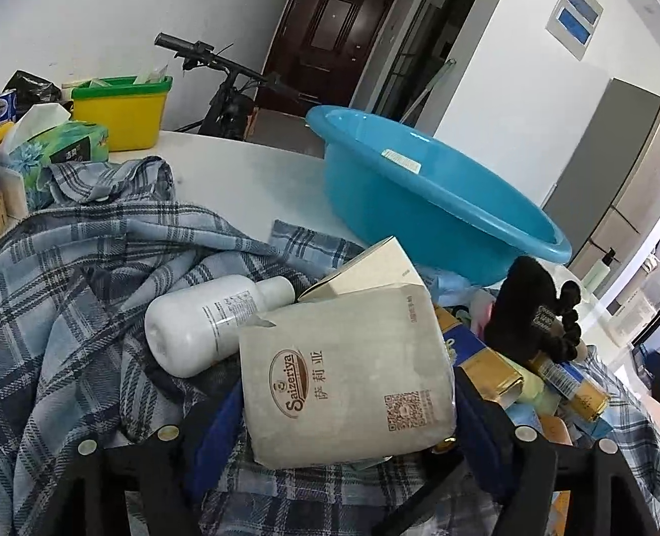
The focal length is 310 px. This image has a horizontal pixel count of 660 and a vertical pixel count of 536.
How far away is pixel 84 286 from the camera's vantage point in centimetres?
11.7

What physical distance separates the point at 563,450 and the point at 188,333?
5.52 inches

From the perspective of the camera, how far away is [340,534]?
0.101 meters

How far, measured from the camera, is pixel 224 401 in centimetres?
8.8

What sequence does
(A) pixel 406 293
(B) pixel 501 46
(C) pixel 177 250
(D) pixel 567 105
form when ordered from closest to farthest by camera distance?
(A) pixel 406 293, (C) pixel 177 250, (B) pixel 501 46, (D) pixel 567 105

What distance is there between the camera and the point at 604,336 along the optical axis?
372mm

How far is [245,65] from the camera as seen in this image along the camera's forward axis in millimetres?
2319

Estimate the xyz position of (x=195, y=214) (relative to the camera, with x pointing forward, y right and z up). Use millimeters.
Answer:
(202, -95, 39)

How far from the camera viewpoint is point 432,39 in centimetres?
186.9

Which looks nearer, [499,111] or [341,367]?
[341,367]

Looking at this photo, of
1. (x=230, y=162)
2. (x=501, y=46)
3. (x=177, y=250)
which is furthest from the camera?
(x=501, y=46)

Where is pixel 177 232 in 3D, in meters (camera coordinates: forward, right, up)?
(0.169, -0.091, 0.022)

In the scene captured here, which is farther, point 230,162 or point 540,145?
point 540,145

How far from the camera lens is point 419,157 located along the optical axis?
1.537 ft

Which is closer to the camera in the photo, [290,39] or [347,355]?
[347,355]

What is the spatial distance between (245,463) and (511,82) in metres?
1.827

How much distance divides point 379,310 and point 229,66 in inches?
32.54

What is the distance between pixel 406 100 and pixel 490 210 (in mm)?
2404

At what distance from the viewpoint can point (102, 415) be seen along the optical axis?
93mm

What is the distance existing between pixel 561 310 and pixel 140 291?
25.9cm

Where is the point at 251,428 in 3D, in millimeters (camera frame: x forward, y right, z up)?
(89, -26, -52)

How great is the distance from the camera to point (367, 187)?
0.257m

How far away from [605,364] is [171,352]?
1.702 feet
